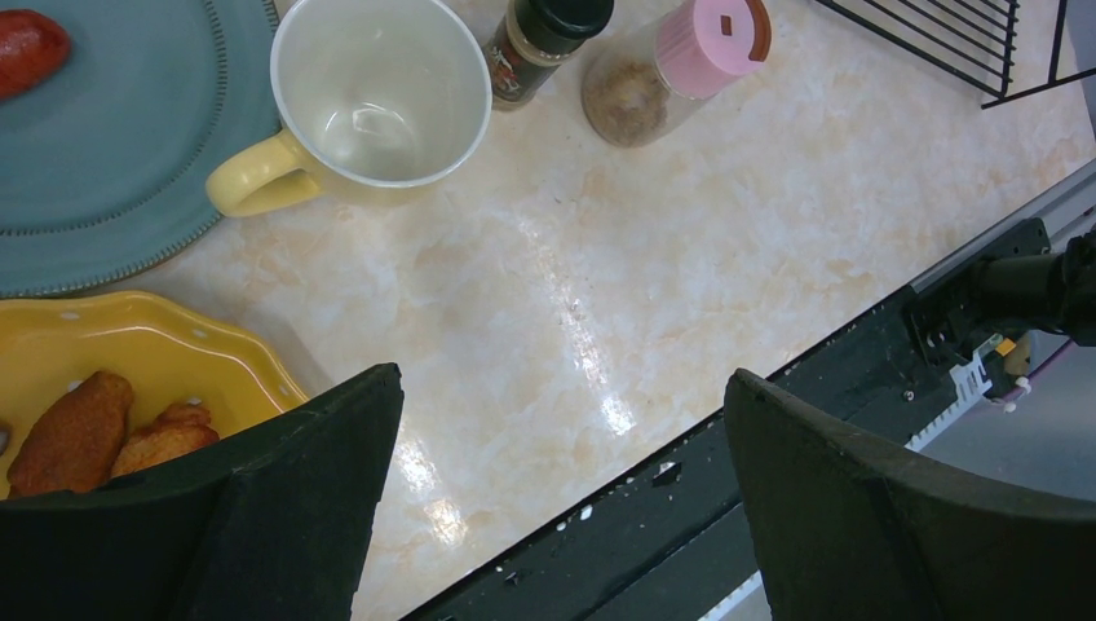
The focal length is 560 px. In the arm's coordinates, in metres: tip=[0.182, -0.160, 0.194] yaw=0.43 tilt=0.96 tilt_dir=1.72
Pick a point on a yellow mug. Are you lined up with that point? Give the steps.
Yellow mug: pixel (378, 67)
Where the gripper would land if lowered vertically: (439, 356)
Error right in the image: about -0.040 m
Error up in the image: about 0.138 m
Image right, in the arm's axes = (cos(yaw), sin(yaw)) = (cos(0.43), sin(0.43)) = (0.909, 0.417)
Image up, in the arm's axes = (-sin(yaw), cos(yaw)) = (-0.417, 0.909)
Move = error right * image right + error up * image up = -0.040 * (0.909, 0.417) + 0.138 * (-0.417, 0.909) = (-0.094, 0.109) m
Target = tip + move = (0.182, -0.160) + (-0.094, 0.109) = (0.088, -0.051) m
Distance to move = sqrt((-0.094)^2 + 0.109^2) = 0.144 m
Lined up (within 0.02 m)? 0.144 >= 0.02, so no
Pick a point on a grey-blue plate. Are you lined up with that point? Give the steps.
Grey-blue plate: pixel (119, 135)
Where the gripper would land if lowered vertically: (439, 356)
Error right in the image: about -0.152 m
Error up in the image: about 0.105 m
Image right, in the arm's axes = (cos(yaw), sin(yaw)) = (cos(0.43), sin(0.43)) = (0.909, 0.417)
Image up, in the arm's axes = (-sin(yaw), cos(yaw)) = (-0.417, 0.909)
Move = error right * image right + error up * image up = -0.152 * (0.909, 0.417) + 0.105 * (-0.417, 0.909) = (-0.182, 0.032) m
Target = tip + move = (0.182, -0.160) + (-0.182, 0.032) = (0.000, -0.128) m
Distance to move = sqrt((-0.182)^2 + 0.032^2) = 0.185 m
Lined up (within 0.02 m)? 0.185 >= 0.02, so no
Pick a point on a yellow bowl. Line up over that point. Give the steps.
Yellow bowl: pixel (184, 356)
Where the gripper would land if lowered vertically: (439, 356)
Error right in the image: about -0.124 m
Error up in the image: about 0.002 m
Image right, in the arm's axes = (cos(yaw), sin(yaw)) = (cos(0.43), sin(0.43)) = (0.909, 0.417)
Image up, in the arm's axes = (-sin(yaw), cos(yaw)) = (-0.417, 0.909)
Move = error right * image right + error up * image up = -0.124 * (0.909, 0.417) + 0.002 * (-0.417, 0.909) = (-0.114, -0.050) m
Target = tip + move = (0.182, -0.160) + (-0.114, -0.050) = (0.068, -0.210) m
Distance to move = sqrt((-0.114)^2 + (-0.050)^2) = 0.124 m
Lined up to begin with (within 0.02 m)? 0.124 >= 0.02, so no
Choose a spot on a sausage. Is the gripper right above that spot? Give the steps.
Sausage: pixel (35, 45)
Where the gripper would land if lowered vertically: (439, 356)
Error right in the image: about -0.174 m
Error up in the image: about 0.132 m
Image right, in the arm's axes = (cos(yaw), sin(yaw)) = (cos(0.43), sin(0.43)) = (0.909, 0.417)
Image up, in the arm's axes = (-sin(yaw), cos(yaw)) = (-0.417, 0.909)
Move = error right * image right + error up * image up = -0.174 * (0.909, 0.417) + 0.132 * (-0.417, 0.909) = (-0.213, 0.047) m
Target = tip + move = (0.182, -0.160) + (-0.213, 0.047) = (-0.031, -0.113) m
Distance to move = sqrt((-0.213)^2 + 0.047^2) = 0.218 m
Lined up (within 0.02 m)? 0.218 >= 0.02, so no
